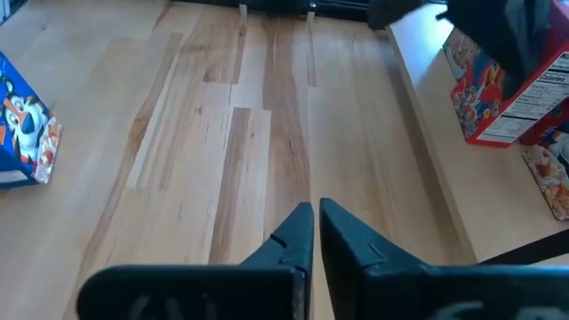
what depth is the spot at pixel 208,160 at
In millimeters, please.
292
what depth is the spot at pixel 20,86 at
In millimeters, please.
237
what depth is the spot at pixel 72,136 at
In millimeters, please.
290
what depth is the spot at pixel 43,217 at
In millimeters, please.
242
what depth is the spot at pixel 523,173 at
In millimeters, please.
268
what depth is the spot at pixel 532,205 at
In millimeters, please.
248
